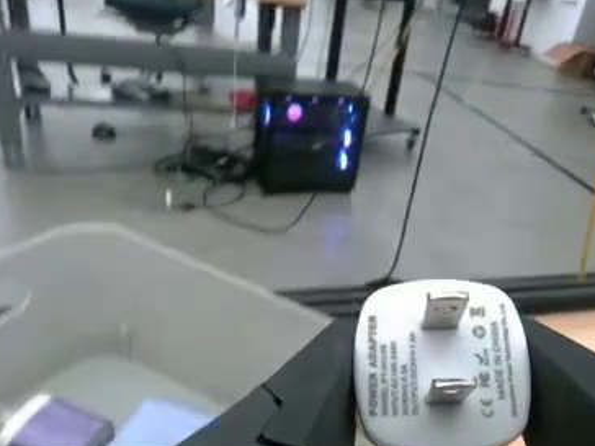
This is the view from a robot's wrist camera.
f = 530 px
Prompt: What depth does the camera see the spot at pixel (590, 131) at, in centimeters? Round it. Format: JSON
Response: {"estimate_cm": 415}

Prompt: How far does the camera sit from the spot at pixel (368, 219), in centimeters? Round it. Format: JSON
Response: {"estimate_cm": 235}

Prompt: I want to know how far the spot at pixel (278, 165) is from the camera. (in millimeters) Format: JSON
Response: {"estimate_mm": 2437}

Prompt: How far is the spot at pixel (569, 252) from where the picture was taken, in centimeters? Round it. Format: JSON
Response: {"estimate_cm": 226}

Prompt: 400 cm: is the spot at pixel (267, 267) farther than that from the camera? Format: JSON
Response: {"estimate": false}

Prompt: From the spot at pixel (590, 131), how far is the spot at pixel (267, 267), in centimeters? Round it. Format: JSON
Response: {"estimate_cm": 351}

